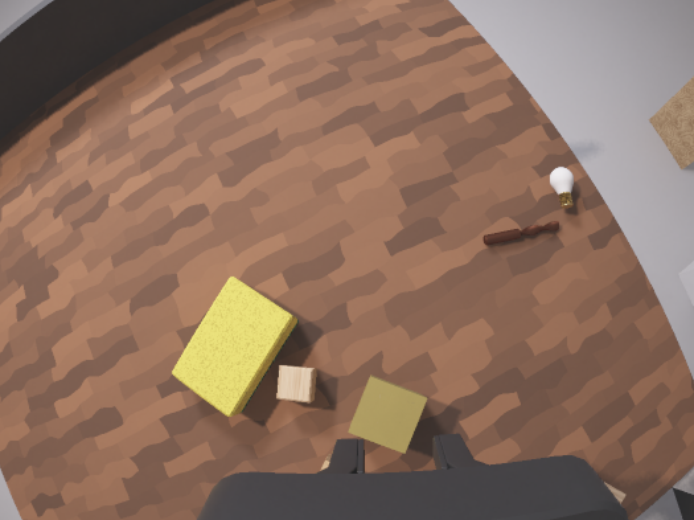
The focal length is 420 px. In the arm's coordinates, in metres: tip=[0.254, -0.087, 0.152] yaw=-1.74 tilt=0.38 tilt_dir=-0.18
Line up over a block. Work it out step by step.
Block: at (387, 414)
Spot straight below the gripper: (385, 408)
Offset right in the image ≈ 0.002 m
Offset up in the image ≈ -0.005 m
Image right, in the arm's axes = (cos(yaw), sin(yaw)) = (cos(-1.74), sin(-1.74)) = (-0.168, -0.986)
Image up, in the arm's axes = (-sin(yaw), cos(yaw)) = (0.986, -0.168)
Move = offset right * image right + offset up * image up = 0.002 * (-0.168, -0.986) + (-0.005) * (0.986, -0.168) = (-0.005, -0.001) m
Goal = tip + move = (0.254, -0.087) + (-0.005, -0.001) = (0.249, -0.088) m
Distance to move = sqrt((-0.005)^2 + (-0.001)^2) = 0.005 m
Lined up already (within 0.02 m)? 0.005 < 0.02, so yes
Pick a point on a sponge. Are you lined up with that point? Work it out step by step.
Sponge: at (234, 347)
Spot straight below the gripper: (385, 408)
Offset right in the image ≈ -0.130 m
Offset up in the image ≈ 0.053 m
Image right, in the arm's axes = (cos(yaw), sin(yaw)) = (cos(-1.74), sin(-1.74)) = (-0.168, -0.986)
Image up, in the arm's axes = (-sin(yaw), cos(yaw)) = (0.986, -0.168)
Move = offset right * image right + offset up * image up = -0.130 * (-0.168, -0.986) + 0.053 * (0.986, -0.168) = (0.074, 0.119) m
Goal = tip + move = (0.254, -0.087) + (0.074, 0.119) = (0.328, 0.032) m
Distance to move = sqrt(0.074^2 + 0.119^2) = 0.140 m
Lined up (within 0.02 m)? 0.140 >= 0.02, so no
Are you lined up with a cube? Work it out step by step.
Cube: at (296, 384)
Spot straight below the gripper: (385, 408)
Offset right in the image ≈ -0.076 m
Offset up in the image ≈ 0.021 m
Image right, in the arm's axes = (cos(yaw), sin(yaw)) = (cos(-1.74), sin(-1.74)) = (-0.168, -0.986)
Image up, in the arm's axes = (-sin(yaw), cos(yaw)) = (0.986, -0.168)
Move = offset right * image right + offset up * image up = -0.076 * (-0.168, -0.986) + 0.021 * (0.986, -0.168) = (0.033, 0.071) m
Goal = tip + move = (0.254, -0.087) + (0.033, 0.071) = (0.287, -0.016) m
Distance to move = sqrt(0.033^2 + 0.071^2) = 0.078 m
Lined up (within 0.02 m)? 0.078 >= 0.02, so no
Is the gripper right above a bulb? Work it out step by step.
Bulb: at (562, 185)
Spot straight below the gripper: (385, 408)
Offset right in the image ≈ 0.193 m
Offset up in the image ≈ 0.206 m
Image right, in the arm's axes = (cos(yaw), sin(yaw)) = (cos(-1.74), sin(-1.74)) = (-0.168, -0.986)
Image up, in the arm's axes = (-sin(yaw), cos(yaw)) = (0.986, -0.168)
Move = offset right * image right + offset up * image up = 0.193 * (-0.168, -0.986) + 0.206 * (0.986, -0.168) = (0.171, -0.225) m
Goal = tip + move = (0.254, -0.087) + (0.171, -0.225) = (0.425, -0.312) m
Distance to move = sqrt(0.171^2 + (-0.225)^2) = 0.283 m
Lined up (within 0.02 m)? 0.283 >= 0.02, so no
